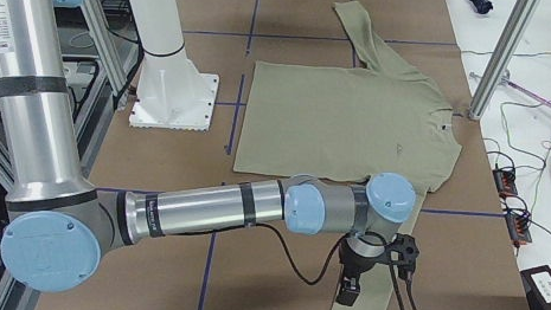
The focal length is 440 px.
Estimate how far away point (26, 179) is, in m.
0.58
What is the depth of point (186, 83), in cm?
138.3
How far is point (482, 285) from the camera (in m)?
1.10
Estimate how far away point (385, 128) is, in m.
1.42
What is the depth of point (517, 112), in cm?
162.2
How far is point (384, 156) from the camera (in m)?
1.34
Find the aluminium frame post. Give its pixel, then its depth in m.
(475, 104), 1.381 m
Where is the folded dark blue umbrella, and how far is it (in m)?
(481, 2), 1.970 m
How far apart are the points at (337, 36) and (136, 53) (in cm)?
79.3
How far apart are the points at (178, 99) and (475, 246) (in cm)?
99.3
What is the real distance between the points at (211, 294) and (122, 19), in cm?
76.9
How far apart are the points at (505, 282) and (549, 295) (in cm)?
12.5
